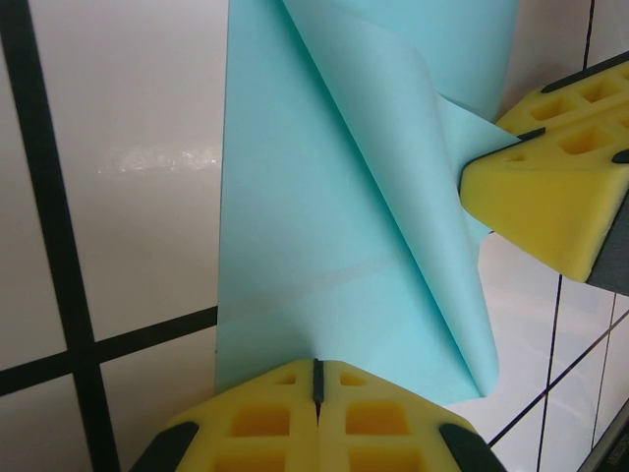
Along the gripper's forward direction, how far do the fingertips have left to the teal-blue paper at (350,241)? 0.017 m
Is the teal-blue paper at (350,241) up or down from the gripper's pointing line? up
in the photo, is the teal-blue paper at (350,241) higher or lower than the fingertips higher
